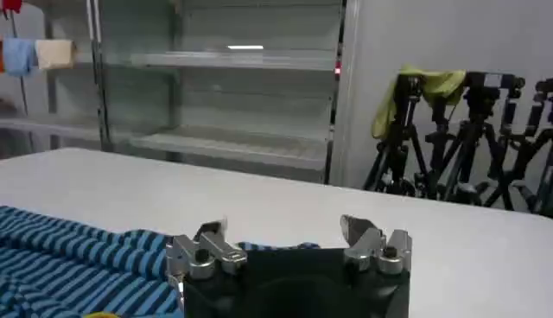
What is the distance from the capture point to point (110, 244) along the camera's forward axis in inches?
13.32

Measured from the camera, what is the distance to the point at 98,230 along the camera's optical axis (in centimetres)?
36.5

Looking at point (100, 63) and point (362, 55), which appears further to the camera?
point (362, 55)

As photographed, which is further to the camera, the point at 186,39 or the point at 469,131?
the point at 186,39

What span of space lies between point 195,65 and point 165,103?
19.37 inches

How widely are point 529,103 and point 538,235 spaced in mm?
1185

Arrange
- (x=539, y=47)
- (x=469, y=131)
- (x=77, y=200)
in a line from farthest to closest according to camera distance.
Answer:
(x=539, y=47) > (x=469, y=131) > (x=77, y=200)

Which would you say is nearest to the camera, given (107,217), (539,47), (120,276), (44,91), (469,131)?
(120,276)

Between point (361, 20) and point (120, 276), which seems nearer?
point (120, 276)

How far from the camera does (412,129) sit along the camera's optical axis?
108.4 centimetres

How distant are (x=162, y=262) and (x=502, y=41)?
1.659m

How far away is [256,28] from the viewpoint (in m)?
1.422

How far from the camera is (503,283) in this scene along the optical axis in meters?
0.336

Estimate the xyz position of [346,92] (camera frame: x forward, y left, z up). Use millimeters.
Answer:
(1349, -312, 337)

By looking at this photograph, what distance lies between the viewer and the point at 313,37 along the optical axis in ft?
4.453

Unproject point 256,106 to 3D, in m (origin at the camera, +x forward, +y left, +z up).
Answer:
(1.481, 0.122, 0.298)

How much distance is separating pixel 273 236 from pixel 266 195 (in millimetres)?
160

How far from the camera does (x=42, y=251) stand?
341 millimetres

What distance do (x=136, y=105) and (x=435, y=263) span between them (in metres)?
1.372

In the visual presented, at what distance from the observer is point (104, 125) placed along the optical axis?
3.969 feet

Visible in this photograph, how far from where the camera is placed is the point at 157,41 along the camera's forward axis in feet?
4.644

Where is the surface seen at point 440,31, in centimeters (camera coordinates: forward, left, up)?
(135.2, -76.6, 63.3)

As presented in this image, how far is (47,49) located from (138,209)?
1.363 metres
